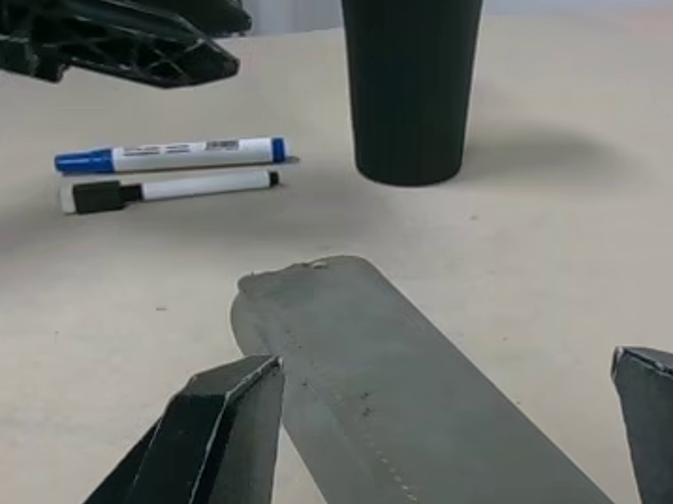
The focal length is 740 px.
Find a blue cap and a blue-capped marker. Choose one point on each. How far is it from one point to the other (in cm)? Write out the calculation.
Blue cap: at (96, 160), depth ≈ 39.1 cm
Blue-capped marker: at (250, 151), depth ≈ 39.9 cm
Offset in the image plane ≈ 8.1 cm
Depth offset = 39.9 − 39.1 = 0.8 cm
Distance = √(offset in the image plane² + depth offset²) = √(8.1² + 0.8²) = 8.1 cm
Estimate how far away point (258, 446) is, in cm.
8.7
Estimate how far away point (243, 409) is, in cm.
8.1
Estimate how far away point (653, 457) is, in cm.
9.1
